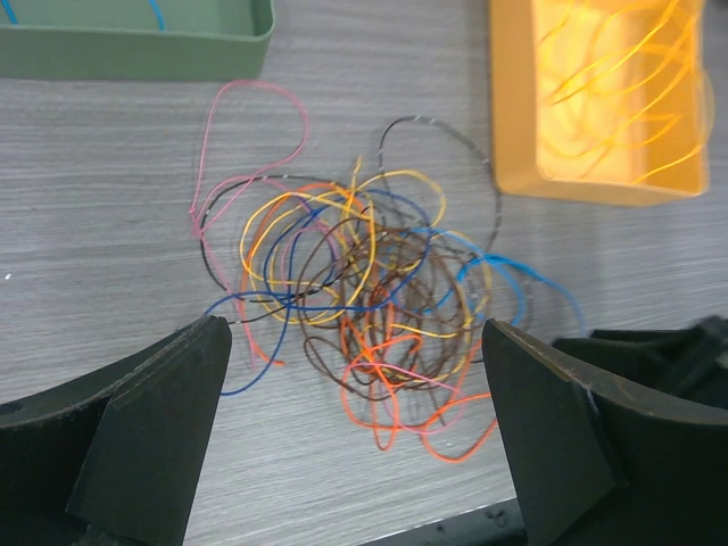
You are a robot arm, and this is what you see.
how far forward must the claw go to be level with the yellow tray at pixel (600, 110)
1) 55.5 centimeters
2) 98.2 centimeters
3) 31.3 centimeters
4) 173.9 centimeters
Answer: 3
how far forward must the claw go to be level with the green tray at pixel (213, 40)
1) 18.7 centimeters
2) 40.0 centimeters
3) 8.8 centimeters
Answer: 1
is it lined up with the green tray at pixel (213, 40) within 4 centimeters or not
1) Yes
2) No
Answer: 2
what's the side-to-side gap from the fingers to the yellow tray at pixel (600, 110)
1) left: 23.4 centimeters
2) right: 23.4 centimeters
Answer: 2
